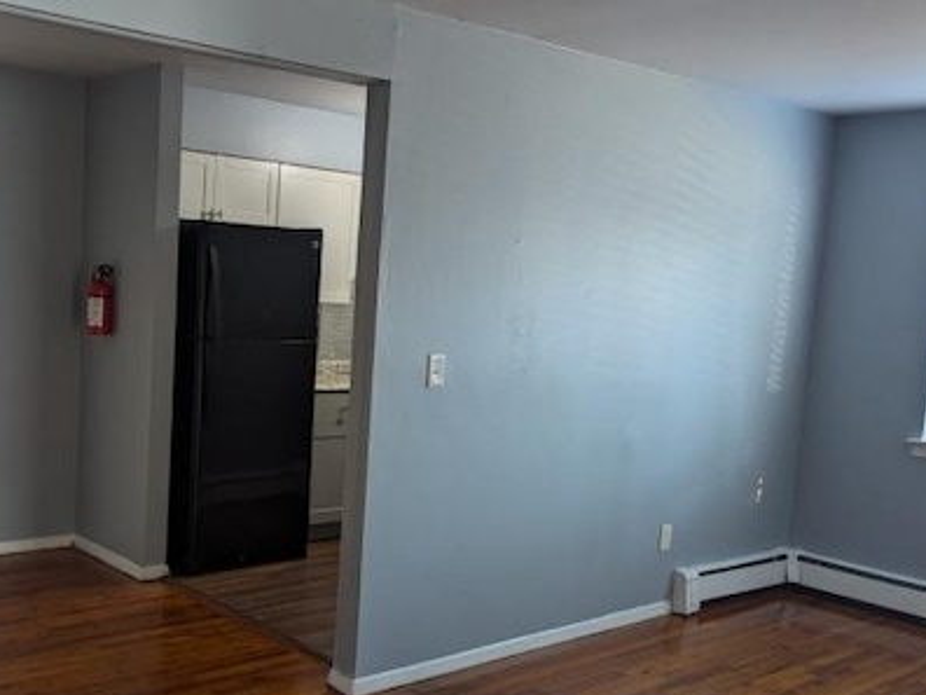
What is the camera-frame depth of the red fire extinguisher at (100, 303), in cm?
497.3
